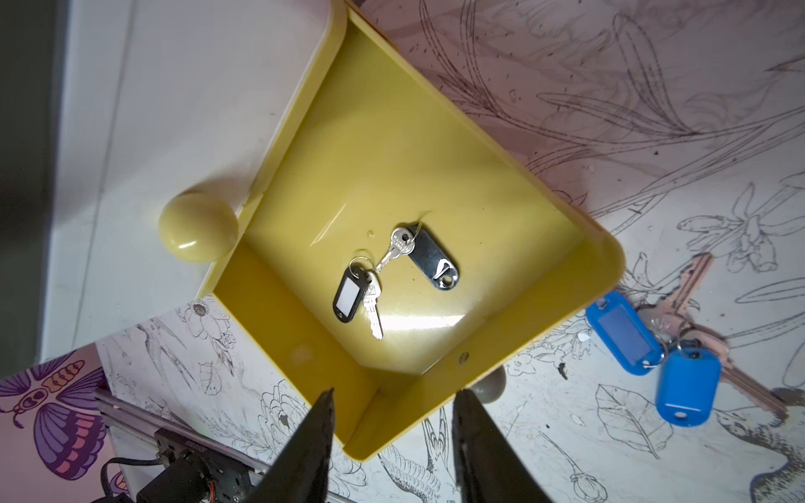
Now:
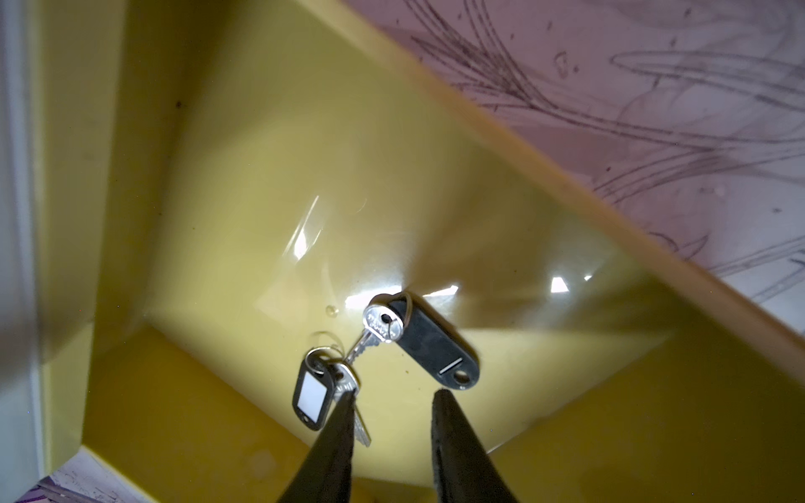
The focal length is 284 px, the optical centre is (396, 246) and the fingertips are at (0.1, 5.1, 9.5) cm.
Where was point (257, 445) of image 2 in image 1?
[301, 340]
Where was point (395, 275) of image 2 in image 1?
[412, 210]
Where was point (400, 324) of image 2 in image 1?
[413, 241]
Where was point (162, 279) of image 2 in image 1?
[264, 208]
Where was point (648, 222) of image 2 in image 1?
[557, 184]
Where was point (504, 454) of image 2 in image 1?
[470, 343]
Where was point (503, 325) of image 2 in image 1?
[475, 245]
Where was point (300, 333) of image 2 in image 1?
[347, 250]
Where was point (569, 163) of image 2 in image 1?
[516, 148]
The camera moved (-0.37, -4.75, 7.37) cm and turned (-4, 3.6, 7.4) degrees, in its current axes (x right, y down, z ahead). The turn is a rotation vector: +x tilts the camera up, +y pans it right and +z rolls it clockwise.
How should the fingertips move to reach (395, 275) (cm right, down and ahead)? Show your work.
In image 1: (412, 210)
Lens distortion: small
With the camera's turn undone = (412, 210) rotated by (4, -3.6, -7.4) degrees = (388, 189)
Disparity in y = 189 - 275 = -86 px
Pixels from centre = 189 - 246 = -57 px
Depth = (focal length * move down - pixels from centre * move ahead) / disparity = (284 * (-4.75) - (-57) * 7.37) / (-86) = (-1349 - (-420.09)) / (-86) = -928.91 / (-86) = 10.8 cm
Right of the camera = (x - centre x) * depth / focal length = (395 - 396) * 10.8 / 284 = 0.0 cm
Down from the camera = (y - centre y) * depth / focal length = (275 - 246) * 10.8 / 284 = 1.1 cm
Offset = (right, down, depth) - fingertips = (0.0, 1.1, 10.8) - (0.1, 5.1, 9.5) = (-0.1, -4.0, 1.3) cm
Between the fingers? no
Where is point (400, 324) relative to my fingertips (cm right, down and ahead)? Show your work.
In image 1: (413, 241)
Lens distortion: small
With the camera's turn undone = (413, 241) rotated by (4, -3.6, -7.4) degrees = (393, 220)
Disparity in y = 220 - 324 = -104 px
Pixels from centre = 220 - 246 = -26 px
Depth = (focal length * move down - pixels from centre * move ahead) / disparity = (284 * (-4.75) - (-26) * 7.37) / (-104) = (-1349 - (-191.62)) / (-104) = -1157.38 / (-104) = 11.1 cm
Right of the camera: about 0.2 cm
Down from the camera: about 2.8 cm
Offset = (right, down, depth) - fingertips = (0.2, 2.8, 11.1) - (0.1, 5.1, 9.5) = (0.1, -2.3, 1.6) cm
Between the fingers? no
